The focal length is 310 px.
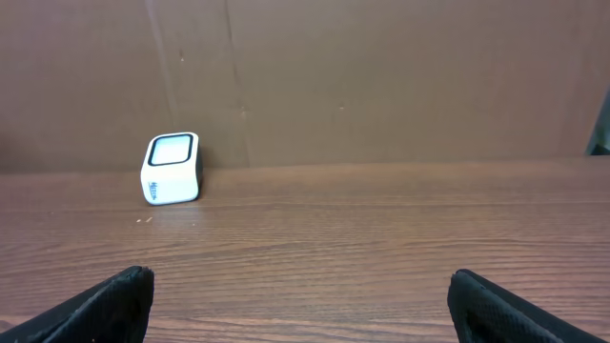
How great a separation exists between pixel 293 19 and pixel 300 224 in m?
0.346

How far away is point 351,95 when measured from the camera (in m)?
0.574

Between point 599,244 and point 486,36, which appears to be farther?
point 486,36

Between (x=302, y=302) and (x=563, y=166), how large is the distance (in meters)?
0.549

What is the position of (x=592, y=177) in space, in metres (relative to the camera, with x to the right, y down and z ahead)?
(0.485, 0.012, 0.512)

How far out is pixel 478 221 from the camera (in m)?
0.423

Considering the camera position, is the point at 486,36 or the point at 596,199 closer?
the point at 596,199

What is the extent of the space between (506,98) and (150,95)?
26.48 inches

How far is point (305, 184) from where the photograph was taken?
559 millimetres

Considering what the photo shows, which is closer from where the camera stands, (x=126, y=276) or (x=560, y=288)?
(x=126, y=276)

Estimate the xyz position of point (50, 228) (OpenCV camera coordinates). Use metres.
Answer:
(-0.396, 0.091, 0.480)

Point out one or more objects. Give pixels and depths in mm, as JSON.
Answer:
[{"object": "scanner", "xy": [172, 167], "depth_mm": 507}, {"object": "table", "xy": [382, 237], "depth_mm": 406}]

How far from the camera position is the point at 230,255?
392 millimetres

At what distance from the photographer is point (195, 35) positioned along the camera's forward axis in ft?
1.810

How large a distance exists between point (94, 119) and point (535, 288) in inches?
30.83

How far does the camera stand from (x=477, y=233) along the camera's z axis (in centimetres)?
39.9

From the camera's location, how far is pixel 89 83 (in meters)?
0.609

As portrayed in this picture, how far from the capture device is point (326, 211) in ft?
1.544
